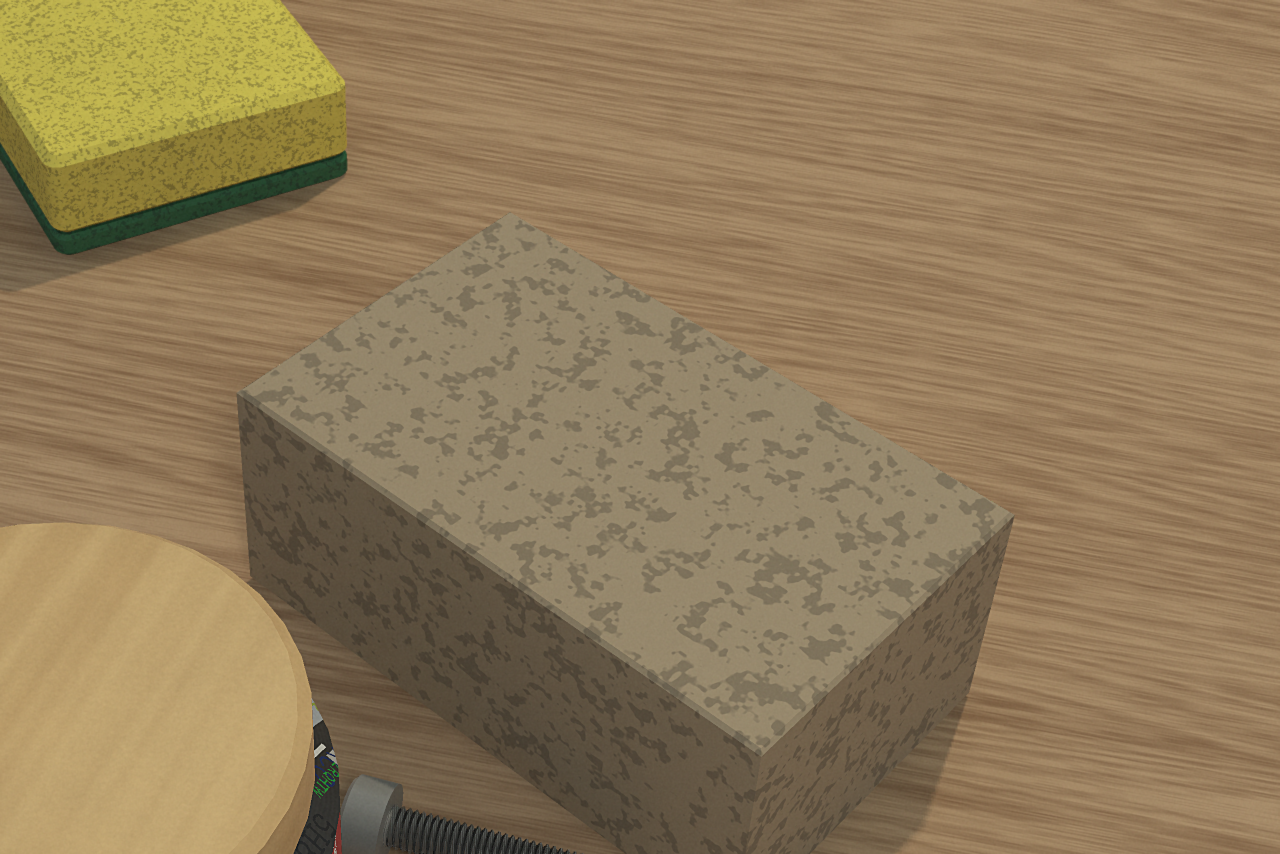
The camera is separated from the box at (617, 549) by 0.405 m.
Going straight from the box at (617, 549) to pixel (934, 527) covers 0.058 m.
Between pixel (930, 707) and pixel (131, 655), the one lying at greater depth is pixel (930, 707).
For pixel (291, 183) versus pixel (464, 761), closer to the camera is pixel (464, 761).
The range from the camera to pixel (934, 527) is 0.414 m.
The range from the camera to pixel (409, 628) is 0.431 m.
